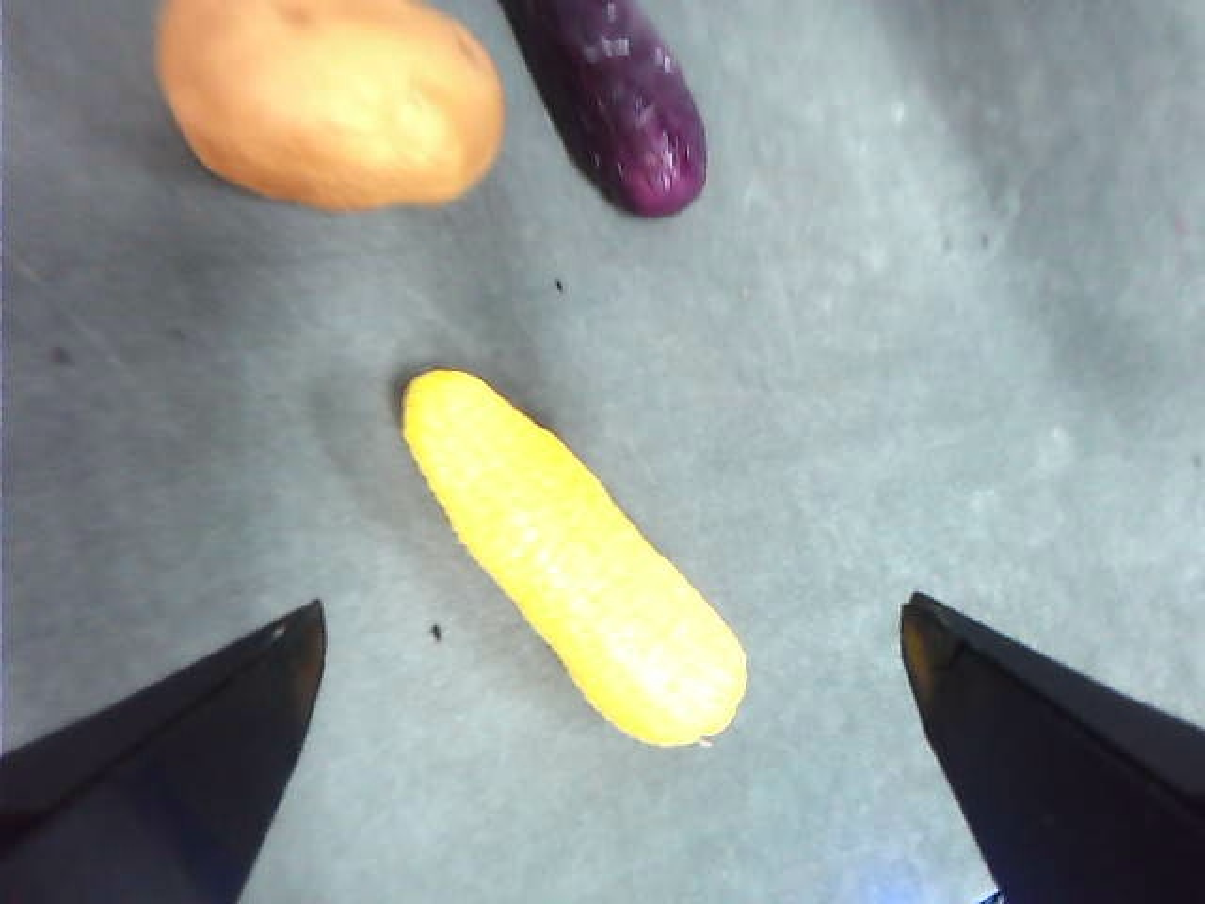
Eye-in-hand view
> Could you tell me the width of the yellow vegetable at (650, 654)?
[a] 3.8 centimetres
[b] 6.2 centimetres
[a] 3.8 centimetres
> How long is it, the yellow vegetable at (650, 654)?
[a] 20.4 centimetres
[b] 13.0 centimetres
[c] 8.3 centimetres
[b] 13.0 centimetres
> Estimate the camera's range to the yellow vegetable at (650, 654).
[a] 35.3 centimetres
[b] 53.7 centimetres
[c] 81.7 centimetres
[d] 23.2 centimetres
[d] 23.2 centimetres
